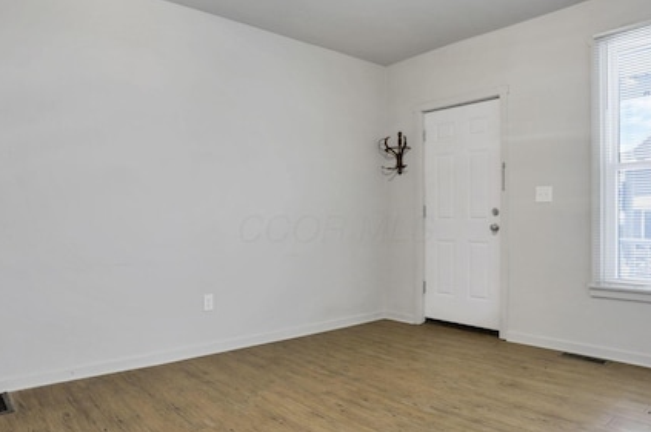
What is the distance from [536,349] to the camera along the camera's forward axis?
3720mm

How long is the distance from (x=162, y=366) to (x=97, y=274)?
2.55ft

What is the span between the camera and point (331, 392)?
2.88m

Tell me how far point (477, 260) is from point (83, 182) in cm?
317

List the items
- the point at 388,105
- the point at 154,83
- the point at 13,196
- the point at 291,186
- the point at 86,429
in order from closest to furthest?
the point at 86,429
the point at 13,196
the point at 154,83
the point at 291,186
the point at 388,105

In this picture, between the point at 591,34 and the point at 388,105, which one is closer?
the point at 591,34

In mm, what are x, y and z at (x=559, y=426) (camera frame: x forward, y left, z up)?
(2346, -1146, -1033)

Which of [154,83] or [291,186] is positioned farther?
[291,186]

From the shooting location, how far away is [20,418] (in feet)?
8.20

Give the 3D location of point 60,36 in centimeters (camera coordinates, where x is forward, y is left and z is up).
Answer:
(312, 165, 112)

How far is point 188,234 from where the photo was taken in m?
3.63

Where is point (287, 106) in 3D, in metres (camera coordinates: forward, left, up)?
(4.26, 0.33, 0.94)

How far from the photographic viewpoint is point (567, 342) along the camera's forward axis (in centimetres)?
363

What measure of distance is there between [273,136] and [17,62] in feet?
6.04

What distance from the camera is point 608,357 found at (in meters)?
3.40

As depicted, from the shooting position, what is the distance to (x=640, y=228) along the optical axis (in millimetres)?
3348

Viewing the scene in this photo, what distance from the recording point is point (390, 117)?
16.6 feet

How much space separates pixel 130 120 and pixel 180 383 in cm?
178

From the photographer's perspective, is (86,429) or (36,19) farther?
(36,19)

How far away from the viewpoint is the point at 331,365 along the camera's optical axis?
3426 millimetres

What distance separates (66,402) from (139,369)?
0.61 metres

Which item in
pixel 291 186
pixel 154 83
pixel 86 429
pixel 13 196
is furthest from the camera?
pixel 291 186

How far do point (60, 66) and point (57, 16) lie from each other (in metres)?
0.31
